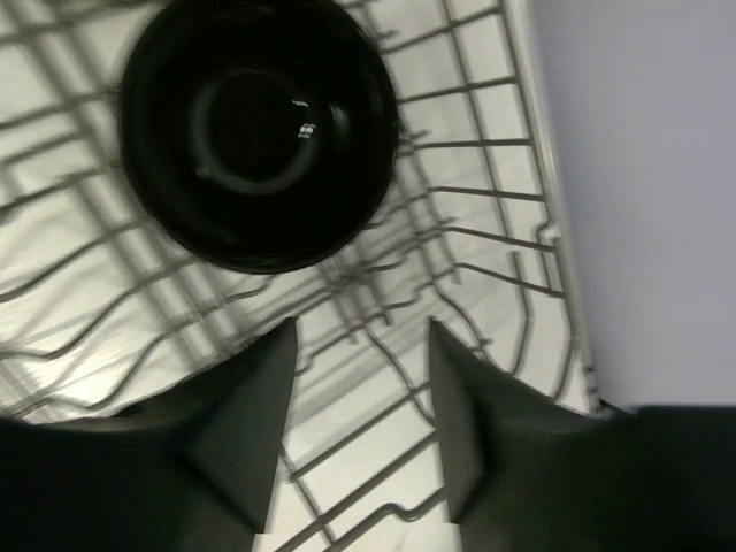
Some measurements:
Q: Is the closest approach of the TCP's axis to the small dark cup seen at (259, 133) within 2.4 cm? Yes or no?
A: no
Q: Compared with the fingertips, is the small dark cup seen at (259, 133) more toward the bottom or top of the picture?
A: top
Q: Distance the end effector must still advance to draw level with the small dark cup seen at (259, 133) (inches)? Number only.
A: 4.3
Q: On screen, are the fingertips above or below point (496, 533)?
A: above
